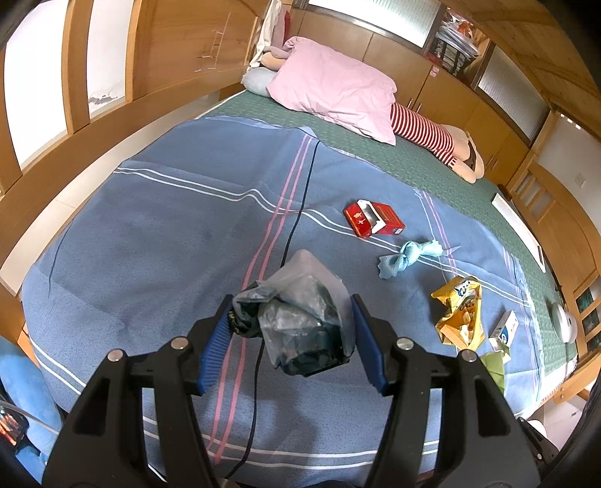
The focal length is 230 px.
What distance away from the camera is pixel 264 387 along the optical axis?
0.578 ft

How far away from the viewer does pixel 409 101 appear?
3.423ft

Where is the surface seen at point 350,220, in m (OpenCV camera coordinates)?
(0.092, -0.033, 0.355)

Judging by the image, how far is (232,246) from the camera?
0.268m

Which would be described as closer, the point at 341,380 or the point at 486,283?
the point at 341,380

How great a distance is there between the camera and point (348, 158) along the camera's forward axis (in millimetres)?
527

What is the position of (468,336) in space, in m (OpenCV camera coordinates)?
(0.239, 0.129, 0.223)

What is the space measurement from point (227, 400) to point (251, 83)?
3.007 ft

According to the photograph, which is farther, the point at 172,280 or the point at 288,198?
the point at 288,198

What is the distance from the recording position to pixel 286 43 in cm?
69.7

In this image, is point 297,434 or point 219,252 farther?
point 219,252

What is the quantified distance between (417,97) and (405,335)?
1362 millimetres

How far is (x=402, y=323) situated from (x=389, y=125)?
0.773 metres

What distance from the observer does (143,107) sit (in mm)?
326

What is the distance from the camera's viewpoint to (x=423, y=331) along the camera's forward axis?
0.261 meters

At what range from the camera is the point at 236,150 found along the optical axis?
0.411m

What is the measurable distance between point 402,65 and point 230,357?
1467 millimetres
